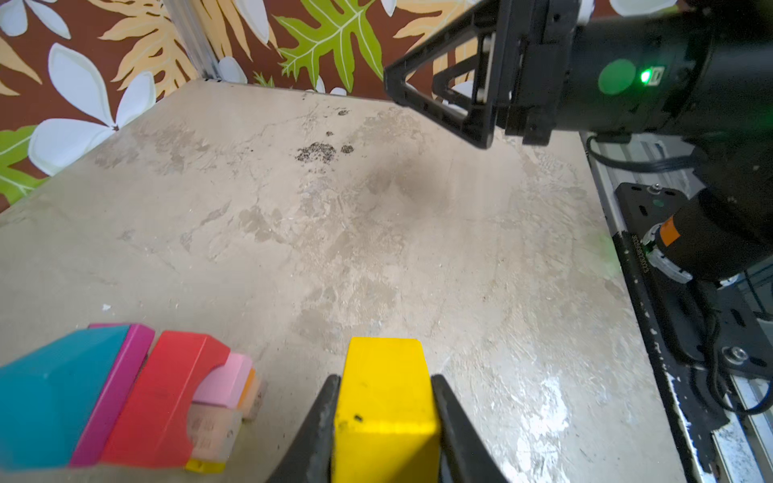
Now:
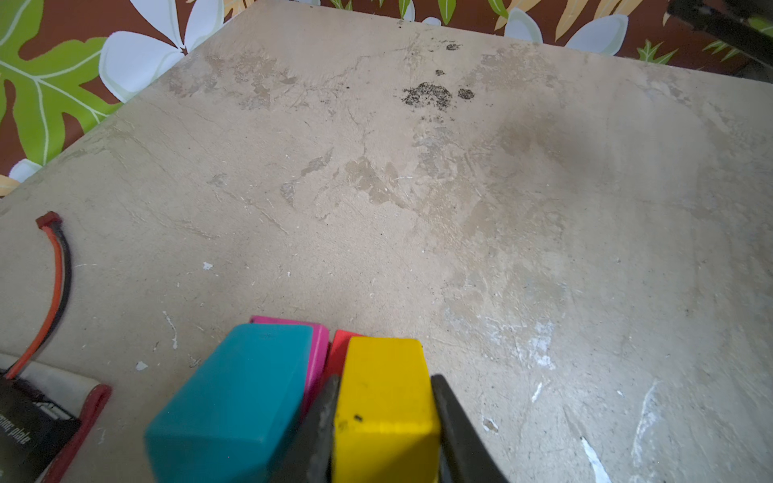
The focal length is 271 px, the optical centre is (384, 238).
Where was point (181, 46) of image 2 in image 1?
[113, 125]
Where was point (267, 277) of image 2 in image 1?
[157, 310]
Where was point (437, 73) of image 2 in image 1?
[327, 134]
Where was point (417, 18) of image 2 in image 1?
[326, 89]
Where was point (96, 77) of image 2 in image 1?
[24, 158]
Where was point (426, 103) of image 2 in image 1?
[315, 158]
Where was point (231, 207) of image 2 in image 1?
[135, 256]
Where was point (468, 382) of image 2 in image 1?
[310, 372]
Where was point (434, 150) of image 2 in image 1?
[314, 195]
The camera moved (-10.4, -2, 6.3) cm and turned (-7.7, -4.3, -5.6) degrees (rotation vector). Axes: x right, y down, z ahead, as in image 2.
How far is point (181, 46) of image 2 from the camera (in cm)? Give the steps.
Same point in image 1: (113, 125)
Lens distortion: small, but non-square pixels can throw off triangulation
Depth by eye: about 39.3 cm
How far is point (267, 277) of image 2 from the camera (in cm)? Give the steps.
Same point in image 1: (157, 310)
Lens distortion: small
Without the rotation = (157, 310) rotated by (7.7, 4.3, 5.6) degrees = (190, 250)
Disparity in x = 190 - 267 = -77 px
Pixels from centre = 190 - 384 = -194 px
Depth = (focal length * move right - pixels from centre * move ahead) / disparity = (271 * (-10.4) - (-194) * 6.3) / (-77) = (-2818.4 - (-1222.2)) / (-77) = -1596.2 / (-77) = 20.7 cm
